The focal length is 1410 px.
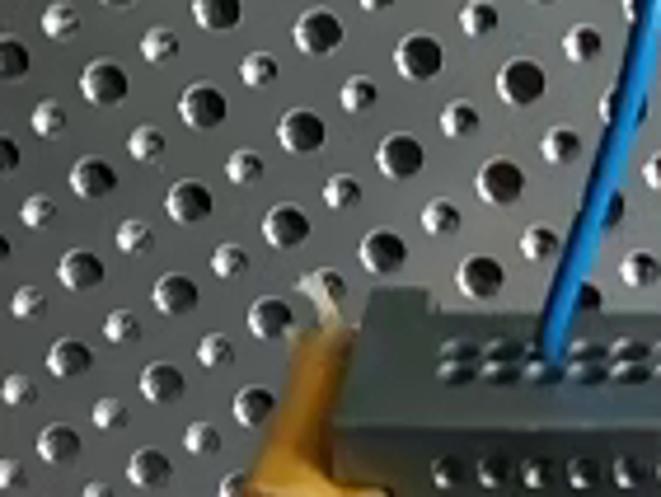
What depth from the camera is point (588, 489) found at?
0.114m

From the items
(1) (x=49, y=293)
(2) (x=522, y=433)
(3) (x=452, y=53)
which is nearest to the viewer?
(2) (x=522, y=433)

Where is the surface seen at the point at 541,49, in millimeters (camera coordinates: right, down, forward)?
(39, -37, 259)

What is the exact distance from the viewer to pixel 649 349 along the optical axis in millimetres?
117

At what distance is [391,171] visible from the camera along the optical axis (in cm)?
27.7

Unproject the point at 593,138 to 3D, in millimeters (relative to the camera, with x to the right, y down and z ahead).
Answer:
(49, -21, 262)

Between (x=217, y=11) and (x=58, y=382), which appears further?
(x=58, y=382)

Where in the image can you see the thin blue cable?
(649, 2)

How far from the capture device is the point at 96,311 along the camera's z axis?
30.4 cm

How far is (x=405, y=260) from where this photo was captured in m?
0.281

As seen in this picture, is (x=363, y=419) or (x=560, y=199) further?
(x=560, y=199)

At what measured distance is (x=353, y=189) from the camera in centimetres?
28.5

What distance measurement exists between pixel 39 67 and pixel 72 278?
4.4 centimetres

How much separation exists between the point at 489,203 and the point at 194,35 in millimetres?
65

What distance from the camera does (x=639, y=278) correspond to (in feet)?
0.887

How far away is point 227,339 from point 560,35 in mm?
94

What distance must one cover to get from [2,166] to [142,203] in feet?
0.103

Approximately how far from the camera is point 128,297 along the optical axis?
11.85 inches
